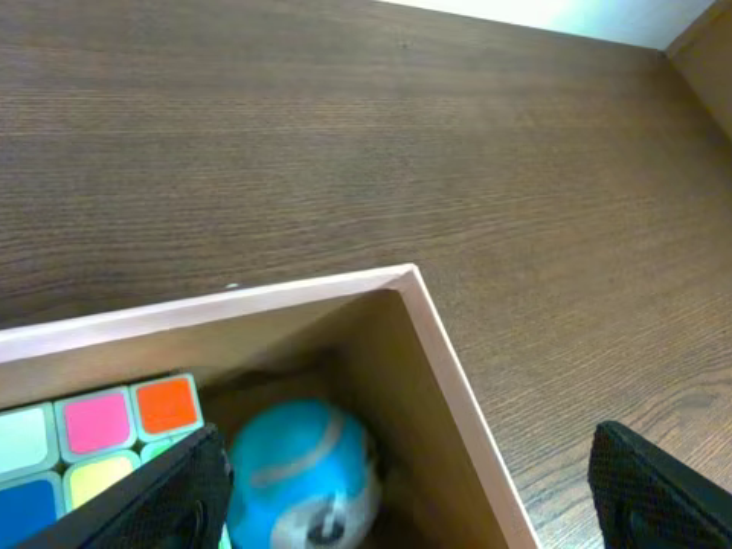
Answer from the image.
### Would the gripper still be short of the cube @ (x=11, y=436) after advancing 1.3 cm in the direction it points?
yes

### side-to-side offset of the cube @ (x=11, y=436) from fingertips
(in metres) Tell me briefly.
Measured sideways from the fingers, the position of the cube @ (x=11, y=436) is 0.11 m left.

